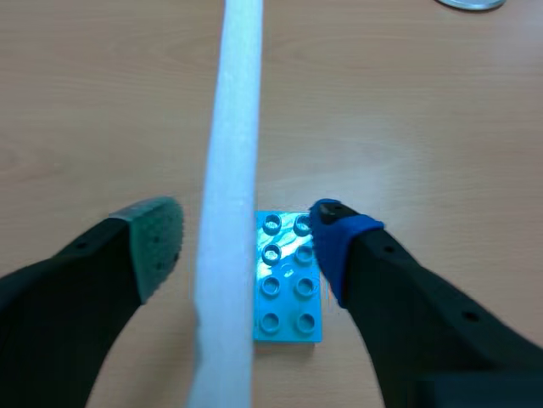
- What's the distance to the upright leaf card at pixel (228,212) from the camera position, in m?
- 0.20 m
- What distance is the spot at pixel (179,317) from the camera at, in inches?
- 7 in
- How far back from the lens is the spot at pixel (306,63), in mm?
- 267 mm
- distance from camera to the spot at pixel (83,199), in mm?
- 202 mm
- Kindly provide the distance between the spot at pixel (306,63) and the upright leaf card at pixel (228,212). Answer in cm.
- 14 cm
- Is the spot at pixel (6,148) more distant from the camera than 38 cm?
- No
